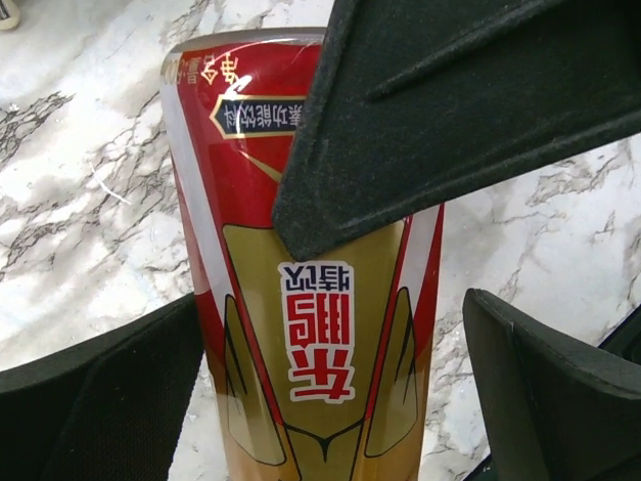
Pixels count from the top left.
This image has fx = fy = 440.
Q: how far away is the red-and-gold labelled bottle at pixel [309, 331] from point [145, 408]
Use centimeters. Roughly is fine. Write numbers in words.
A: Four centimetres
Q: Which is farther away in this picture, point [466, 389] or the red-and-gold labelled bottle at pixel [309, 331]?
A: Point [466, 389]
Q: what is distance of point [264, 317] to the camera
Use centimeters. Roughly is fine. Write numbers in words.
A: Ten centimetres
Q: Estimate the camera's range to point [211, 120]. Use centimeters. Roughly is fine. Write numbers in words.
A: Nine centimetres
Q: Range to point [417, 216] (centimeters)? Roughly is fine. Write numbers in words.
A: Ten centimetres
